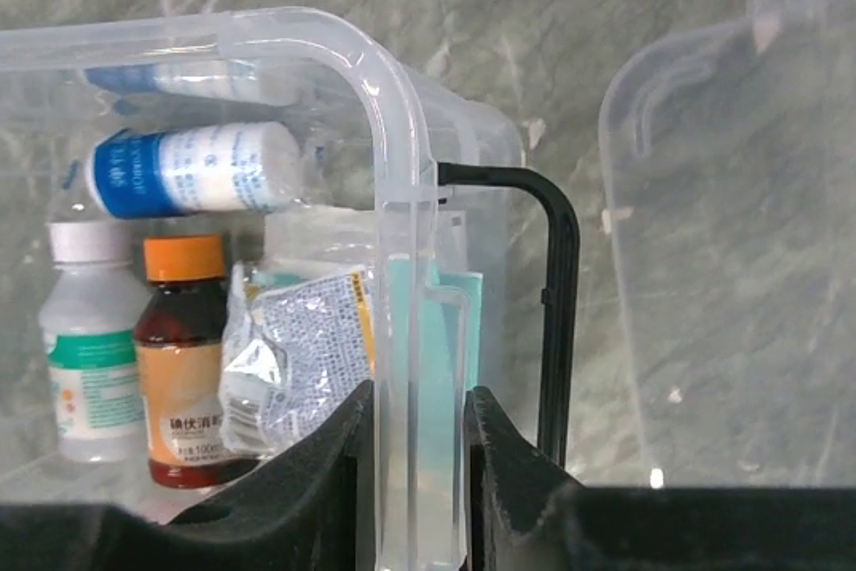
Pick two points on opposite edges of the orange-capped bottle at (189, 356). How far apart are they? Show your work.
Real size ≈ 9.3 cm
Edge pixels: (175, 238), (205, 485)
Size in pixels = √((205 − 175)² + (485 − 238)²) = 249 px
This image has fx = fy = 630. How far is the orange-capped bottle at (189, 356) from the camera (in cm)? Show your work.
Depth = focal length × real size ÷ size in pixels = 630 × 9.3 ÷ 249 = 23.5 cm
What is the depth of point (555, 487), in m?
0.08
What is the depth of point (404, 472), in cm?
13.8
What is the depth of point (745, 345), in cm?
21.4
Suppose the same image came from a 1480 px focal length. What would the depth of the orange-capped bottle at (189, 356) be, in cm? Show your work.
Depth = focal length × real size ÷ size in pixels = 1480 × 9.3 ÷ 249 = 55.3 cm
